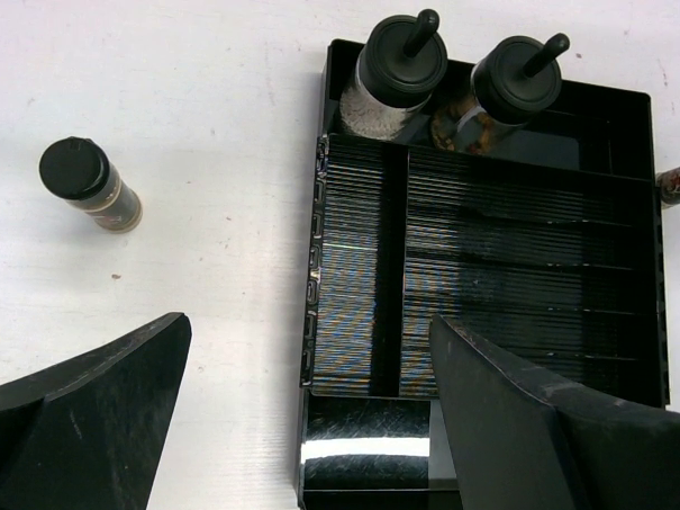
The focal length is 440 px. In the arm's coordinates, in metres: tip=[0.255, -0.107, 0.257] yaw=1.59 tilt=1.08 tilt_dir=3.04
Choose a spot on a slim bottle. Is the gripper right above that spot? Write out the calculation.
Slim bottle: pixel (88, 182)
Where the gripper would land: (258, 343)
Offset right in the image ~ -0.115 m
Offset up in the image ~ 0.095 m
Image right, in the arm's axes = (cos(yaw), sin(yaw)) = (cos(1.59), sin(1.59)) = (-0.019, 1.000)
Image up, in the arm's axes = (-sin(yaw), cos(yaw)) = (-1.000, -0.019)
Move = offset right * image right + offset up * image up = -0.115 * (-0.019, 1.000) + 0.095 * (-1.000, -0.019) = (-0.093, -0.117) m
Target = tip + move = (0.255, -0.107) + (-0.093, -0.117) = (0.162, -0.224) m
Distance to move = sqrt((-0.093)**2 + (-0.117)**2) = 0.149 m
Lined up (within 0.02 m)? 0.149 >= 0.02, so no
